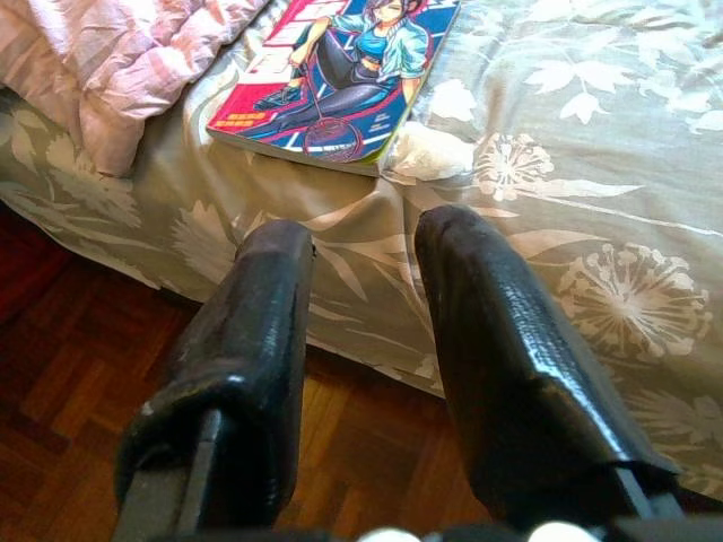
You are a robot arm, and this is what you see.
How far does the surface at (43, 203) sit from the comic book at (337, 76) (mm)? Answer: 364mm
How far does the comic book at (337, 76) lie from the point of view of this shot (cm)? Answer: 35.9cm
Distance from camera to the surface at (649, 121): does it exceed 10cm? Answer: yes
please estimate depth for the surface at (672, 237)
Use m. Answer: 0.287m
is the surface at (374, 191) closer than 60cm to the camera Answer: yes
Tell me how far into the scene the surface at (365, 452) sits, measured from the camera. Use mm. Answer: 645mm
